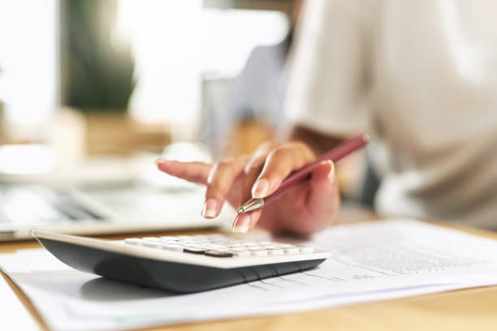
<question>how far away is the calculator at (x=183, y=260) from the camera in this shot
No need to be exact.</question>
<answer>18 inches</answer>
<question>Estimate the actual length of the calculator keypad. No need to be exact.</question>
<answer>4 inches</answer>
<question>longest dimension the black calculator base
No need to be exact.</question>
<answer>6 inches</answer>
<question>In three-dimensional space, how far apart are the pink pen at (x=306, y=172) and the calculator keypad at (x=218, y=246)? No need to be exact.</question>
<answer>5 inches</answer>
<question>closer one? the black calculator base / the pink pen</question>
<answer>the black calculator base</answer>
<question>wondering how long the calculator at (x=183, y=260) is
No need to be exact.</question>
<answer>6 inches</answer>
<question>Let me know the depth of the calculator keypad. No need to be exact.</question>
<answer>20 inches</answer>
